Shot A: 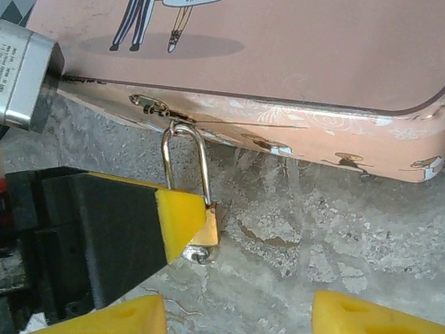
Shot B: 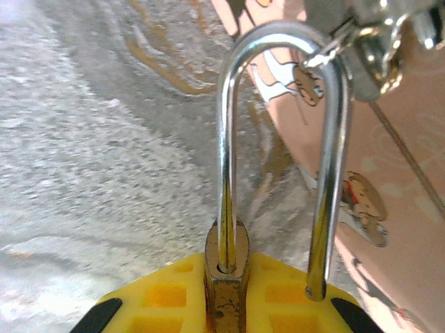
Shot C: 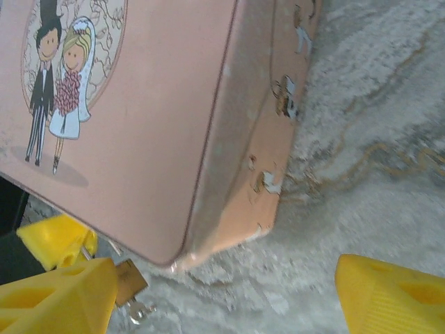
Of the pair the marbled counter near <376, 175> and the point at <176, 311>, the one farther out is the point at <176, 311>.
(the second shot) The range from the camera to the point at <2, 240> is 3.3 inches.
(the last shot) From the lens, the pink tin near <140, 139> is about 4.7 inches away.
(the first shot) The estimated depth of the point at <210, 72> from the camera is 5.2 inches.
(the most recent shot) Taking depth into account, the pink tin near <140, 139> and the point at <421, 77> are 5.7 inches apart.
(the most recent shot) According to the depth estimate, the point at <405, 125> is 5.5 inches from the camera.
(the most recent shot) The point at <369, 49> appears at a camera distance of 6.0 inches.
